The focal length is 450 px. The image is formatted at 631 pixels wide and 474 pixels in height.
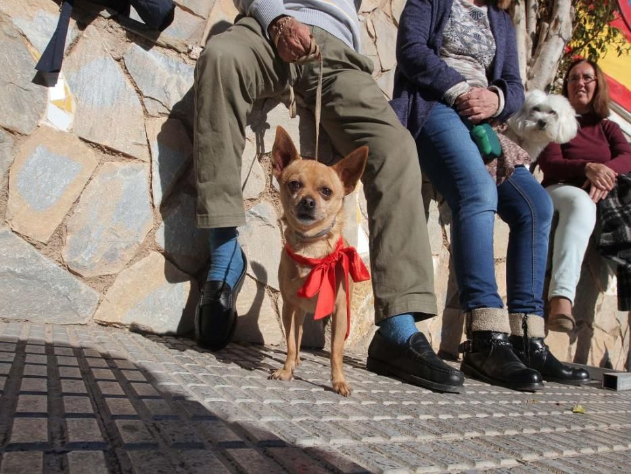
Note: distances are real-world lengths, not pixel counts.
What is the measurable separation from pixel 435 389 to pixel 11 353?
1212 mm

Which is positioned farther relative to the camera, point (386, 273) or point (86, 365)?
point (386, 273)

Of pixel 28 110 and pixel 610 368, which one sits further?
pixel 610 368

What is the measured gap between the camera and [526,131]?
3.13 meters

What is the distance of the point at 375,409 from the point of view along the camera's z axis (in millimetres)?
1147

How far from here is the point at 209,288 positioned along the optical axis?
166 centimetres

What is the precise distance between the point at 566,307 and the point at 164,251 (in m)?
2.01

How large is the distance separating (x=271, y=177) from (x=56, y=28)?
3.32ft

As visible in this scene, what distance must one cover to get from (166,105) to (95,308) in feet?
2.92

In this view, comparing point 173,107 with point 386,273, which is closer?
point 386,273

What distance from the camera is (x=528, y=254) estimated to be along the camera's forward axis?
6.74ft

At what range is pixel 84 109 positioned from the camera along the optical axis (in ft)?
5.91

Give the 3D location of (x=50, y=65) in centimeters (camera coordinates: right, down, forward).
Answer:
(-97, -63, 166)

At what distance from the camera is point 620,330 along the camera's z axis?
3379mm

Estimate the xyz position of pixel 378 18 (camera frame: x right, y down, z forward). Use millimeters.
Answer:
(424, -1469, 3053)

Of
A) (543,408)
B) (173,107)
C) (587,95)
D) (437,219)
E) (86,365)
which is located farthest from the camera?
(587,95)

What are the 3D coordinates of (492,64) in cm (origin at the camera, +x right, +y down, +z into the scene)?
(89, -87, 229)

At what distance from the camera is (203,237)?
1.96 metres

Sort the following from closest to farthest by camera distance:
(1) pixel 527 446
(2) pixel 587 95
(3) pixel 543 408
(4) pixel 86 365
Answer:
(1) pixel 527 446
(4) pixel 86 365
(3) pixel 543 408
(2) pixel 587 95

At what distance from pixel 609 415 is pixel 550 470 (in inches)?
30.6

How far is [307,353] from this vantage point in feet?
6.26

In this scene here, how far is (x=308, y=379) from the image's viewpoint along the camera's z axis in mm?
1433

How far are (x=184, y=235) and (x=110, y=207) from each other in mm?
308
